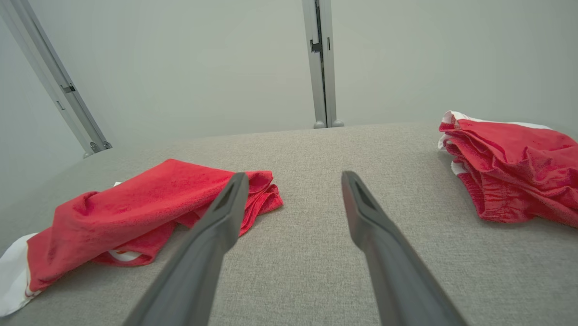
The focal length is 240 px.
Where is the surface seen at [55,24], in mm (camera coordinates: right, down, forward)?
(-868, -513, 813)

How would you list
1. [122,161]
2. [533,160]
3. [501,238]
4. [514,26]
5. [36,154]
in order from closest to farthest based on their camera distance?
1. [533,160]
2. [501,238]
3. [122,161]
4. [514,26]
5. [36,154]

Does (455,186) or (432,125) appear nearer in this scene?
(455,186)

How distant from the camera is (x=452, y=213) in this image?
249 millimetres

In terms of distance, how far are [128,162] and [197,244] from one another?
517mm

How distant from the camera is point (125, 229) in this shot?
0.229m

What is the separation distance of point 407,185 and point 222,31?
2.401 feet

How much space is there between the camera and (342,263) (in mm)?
222

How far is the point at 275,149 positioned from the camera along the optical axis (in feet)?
1.404

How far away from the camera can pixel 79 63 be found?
88.2 cm

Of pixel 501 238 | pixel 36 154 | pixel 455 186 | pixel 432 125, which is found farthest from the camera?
pixel 36 154

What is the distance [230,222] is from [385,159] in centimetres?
31.0

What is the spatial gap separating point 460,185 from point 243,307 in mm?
273

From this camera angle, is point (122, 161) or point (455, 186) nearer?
point (455, 186)

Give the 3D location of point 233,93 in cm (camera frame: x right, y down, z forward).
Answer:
(-20.1, -25.1, 85.2)

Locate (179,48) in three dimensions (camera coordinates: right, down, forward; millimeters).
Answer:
(-376, -391, 797)

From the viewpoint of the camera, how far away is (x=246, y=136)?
1.654ft

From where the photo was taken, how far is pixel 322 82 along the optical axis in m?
0.788

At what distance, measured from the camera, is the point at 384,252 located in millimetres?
70

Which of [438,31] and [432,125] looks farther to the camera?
[438,31]

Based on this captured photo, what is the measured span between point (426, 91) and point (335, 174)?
59.4 cm

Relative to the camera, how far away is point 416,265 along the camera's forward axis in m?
0.064

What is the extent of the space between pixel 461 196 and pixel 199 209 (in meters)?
0.294
